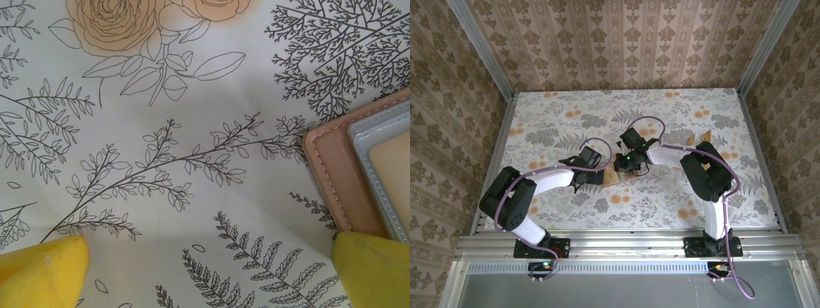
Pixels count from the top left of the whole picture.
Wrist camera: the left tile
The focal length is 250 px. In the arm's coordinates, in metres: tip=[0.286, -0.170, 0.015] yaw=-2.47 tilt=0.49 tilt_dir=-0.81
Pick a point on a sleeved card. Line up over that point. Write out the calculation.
Sleeved card: pixel (394, 169)
Spot straight below the gripper: (212, 243)
Offset right in the picture ≈ 0.067 m
Offset up in the picture ≈ 0.028 m
Picture right, in the arm's axes = (cos(yaw), sin(yaw)) = (cos(-2.47), sin(-2.47)) = (-0.783, -0.622)
Picture up, in the arm's axes = (-sin(yaw), cos(yaw)) = (0.622, -0.783)
Move = offset right × picture right + offset up × picture up = 0.067 × (-0.783, -0.622) + 0.028 × (0.622, -0.783) = (-0.035, -0.064) m
New position = tip + move = (0.286, -0.170) + (-0.035, -0.064) = (0.251, -0.234) m
Length of the move = √((-0.035)² + (-0.064)²) = 0.073 m
Lined up before moving (within 0.02 m)? 0.073 ≥ 0.02, so no
